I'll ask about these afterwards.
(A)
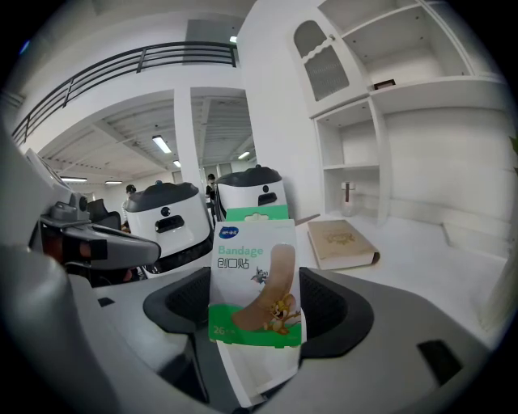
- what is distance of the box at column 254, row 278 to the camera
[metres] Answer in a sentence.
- Seen from the camera, the box at column 254, row 278 lies at a depth of 0.081 m.
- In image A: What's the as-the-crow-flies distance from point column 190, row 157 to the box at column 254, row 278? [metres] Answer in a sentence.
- The vector from point column 190, row 157 to the box at column 254, row 278 has a length of 1.495 m.
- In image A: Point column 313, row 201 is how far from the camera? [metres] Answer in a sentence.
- Relative to the camera, point column 313, row 201 sits at a depth of 0.929 m.
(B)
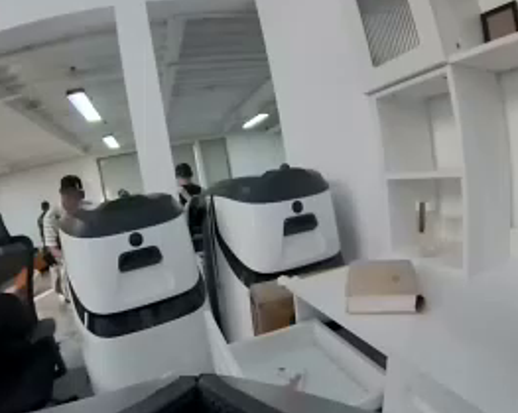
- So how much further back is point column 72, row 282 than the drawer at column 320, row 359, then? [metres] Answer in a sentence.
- Along the optical axis, point column 72, row 282 is offset behind the drawer at column 320, row 359 by 0.223 m.
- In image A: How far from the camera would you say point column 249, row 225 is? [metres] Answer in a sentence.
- Looking through the camera, point column 249, row 225 is about 0.098 m away.
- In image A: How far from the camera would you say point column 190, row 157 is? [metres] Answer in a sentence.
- In camera coordinates, point column 190, row 157 has a depth of 1.219 m.
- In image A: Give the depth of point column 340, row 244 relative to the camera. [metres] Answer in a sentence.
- The distance from the camera to point column 340, row 244 is 0.281 m.
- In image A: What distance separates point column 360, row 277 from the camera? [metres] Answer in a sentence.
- Point column 360, row 277 lies at roughly 0.210 m from the camera.
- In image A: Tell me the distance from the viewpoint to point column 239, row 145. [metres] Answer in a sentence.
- From where the picture was taken, point column 239, row 145 is about 3.863 m away.
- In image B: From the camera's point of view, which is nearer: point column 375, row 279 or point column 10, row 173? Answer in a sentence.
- Depth-wise, of point column 375, row 279 and point column 10, row 173, the nearer is point column 375, row 279.
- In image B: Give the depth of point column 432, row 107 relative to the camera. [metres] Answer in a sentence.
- Point column 432, row 107 is at a depth of 0.948 m.
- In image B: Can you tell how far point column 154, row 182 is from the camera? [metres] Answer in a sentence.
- The estimated depth of point column 154, row 182 from the camera is 1.719 m.
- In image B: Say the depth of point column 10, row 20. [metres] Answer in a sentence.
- The distance from the camera to point column 10, row 20 comes out to 1.331 m.
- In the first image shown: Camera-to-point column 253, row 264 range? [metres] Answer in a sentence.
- Looking through the camera, point column 253, row 264 is about 0.085 m away.
